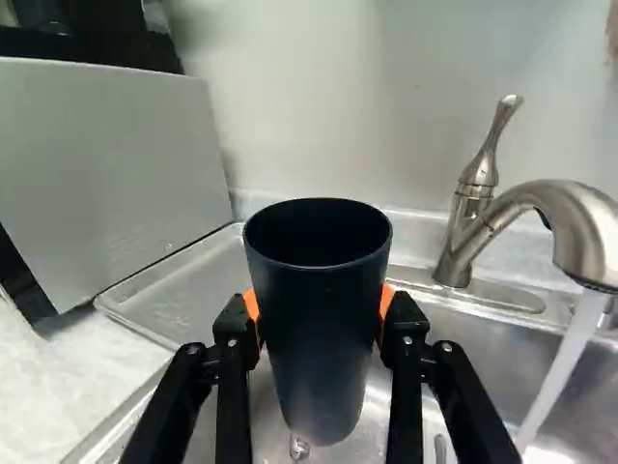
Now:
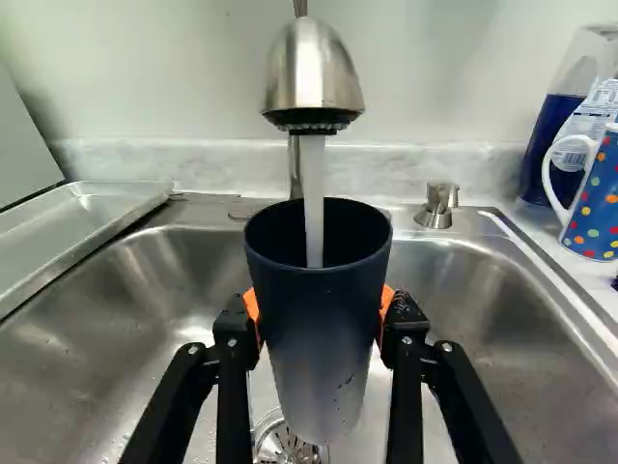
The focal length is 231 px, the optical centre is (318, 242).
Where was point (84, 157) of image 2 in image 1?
[251, 204]
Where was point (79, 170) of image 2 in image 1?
[243, 213]
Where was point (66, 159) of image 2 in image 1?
[238, 203]
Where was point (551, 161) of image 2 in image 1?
out of view
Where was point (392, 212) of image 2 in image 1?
[542, 298]
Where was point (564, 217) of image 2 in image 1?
out of view
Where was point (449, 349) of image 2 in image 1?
on the gripper
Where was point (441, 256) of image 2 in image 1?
[611, 360]
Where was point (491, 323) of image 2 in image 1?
out of view
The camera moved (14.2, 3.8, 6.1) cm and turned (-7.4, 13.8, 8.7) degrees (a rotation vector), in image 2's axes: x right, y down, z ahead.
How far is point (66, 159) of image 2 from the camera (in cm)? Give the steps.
Same point in image 1: (238, 203)
Lens distortion: too large to triangulate
Depth ≈ 44.7 cm
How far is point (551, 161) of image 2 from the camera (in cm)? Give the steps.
Same point in image 1: out of view, so can't triangulate
Depth ≈ 29.5 cm
